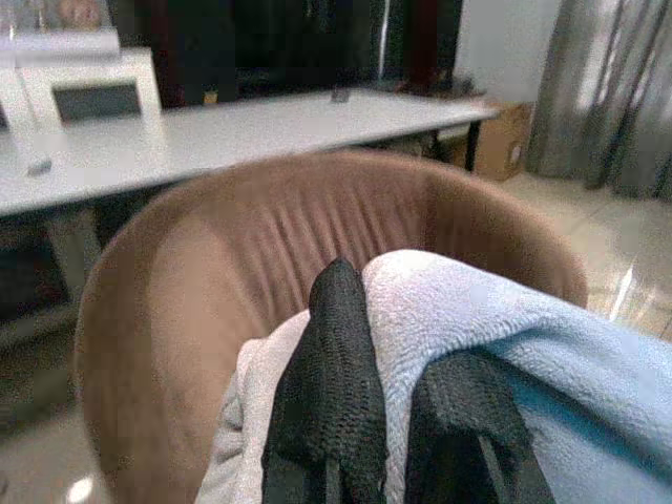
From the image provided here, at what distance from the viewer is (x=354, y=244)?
820 mm

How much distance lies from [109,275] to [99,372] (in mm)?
135

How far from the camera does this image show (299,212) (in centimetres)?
77.7

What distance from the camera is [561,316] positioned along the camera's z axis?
7.2cm

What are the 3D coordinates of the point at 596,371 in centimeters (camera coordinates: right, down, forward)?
(4.3, 1.9, 7.1)

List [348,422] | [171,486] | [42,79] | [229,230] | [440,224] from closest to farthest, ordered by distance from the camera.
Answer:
[348,422], [171,486], [229,230], [440,224], [42,79]

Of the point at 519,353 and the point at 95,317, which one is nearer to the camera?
the point at 519,353

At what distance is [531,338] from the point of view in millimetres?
71

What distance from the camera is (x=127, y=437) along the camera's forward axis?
450 millimetres

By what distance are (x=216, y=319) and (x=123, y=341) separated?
0.140 m

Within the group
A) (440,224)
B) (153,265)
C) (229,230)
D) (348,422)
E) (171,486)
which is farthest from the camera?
(440,224)

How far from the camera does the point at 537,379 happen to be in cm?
7.2

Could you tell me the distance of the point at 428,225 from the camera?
2.827 ft

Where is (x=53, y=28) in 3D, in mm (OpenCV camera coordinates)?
(-888, -702, 1337)

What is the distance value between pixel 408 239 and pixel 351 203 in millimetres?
137

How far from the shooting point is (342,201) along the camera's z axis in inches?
32.38

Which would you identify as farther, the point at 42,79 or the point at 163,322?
the point at 42,79

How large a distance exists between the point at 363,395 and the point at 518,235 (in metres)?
0.820

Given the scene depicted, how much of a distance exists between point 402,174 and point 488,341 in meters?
0.832

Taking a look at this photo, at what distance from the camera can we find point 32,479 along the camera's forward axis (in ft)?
3.351

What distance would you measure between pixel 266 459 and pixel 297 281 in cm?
69.5

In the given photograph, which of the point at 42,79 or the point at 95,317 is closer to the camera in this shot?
the point at 95,317

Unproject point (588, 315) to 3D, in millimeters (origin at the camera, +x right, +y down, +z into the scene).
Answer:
(44, 11, 75)
